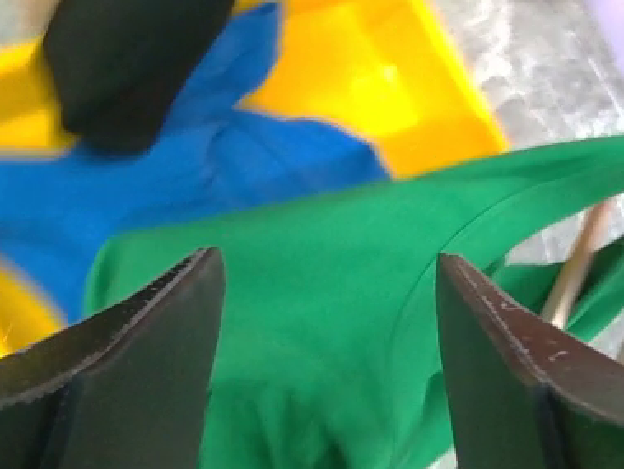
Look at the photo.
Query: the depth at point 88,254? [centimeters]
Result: Looks like 37.5 centimeters.
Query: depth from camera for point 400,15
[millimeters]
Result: It's roughly 493 millimeters from the lens.
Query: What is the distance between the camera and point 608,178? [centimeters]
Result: Looks like 29.0 centimeters.
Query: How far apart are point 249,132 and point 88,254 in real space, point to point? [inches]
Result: My estimate is 5.1 inches.
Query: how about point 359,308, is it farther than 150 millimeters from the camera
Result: yes
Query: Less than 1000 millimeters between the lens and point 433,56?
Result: yes
